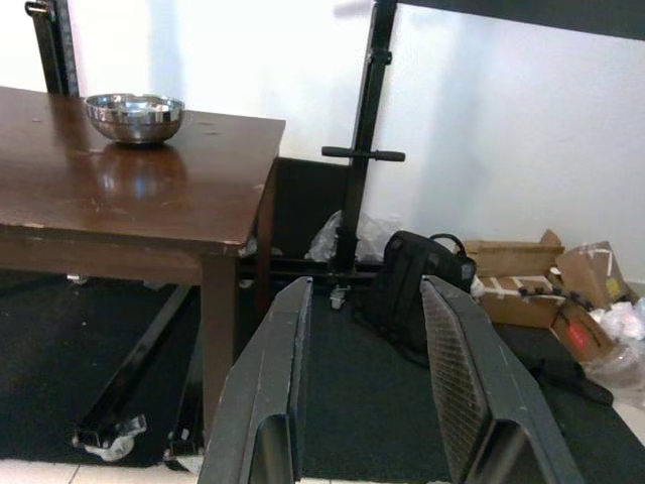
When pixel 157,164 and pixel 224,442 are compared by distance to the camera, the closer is pixel 224,442.
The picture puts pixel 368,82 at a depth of 41.3 inches.
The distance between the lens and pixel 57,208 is 17.7 inches.
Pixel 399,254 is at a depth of 47.2 inches.
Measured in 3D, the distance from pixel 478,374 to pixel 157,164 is 24.1 inches.
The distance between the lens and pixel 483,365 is 2.9 inches.
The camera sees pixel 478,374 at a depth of 2.8 inches.
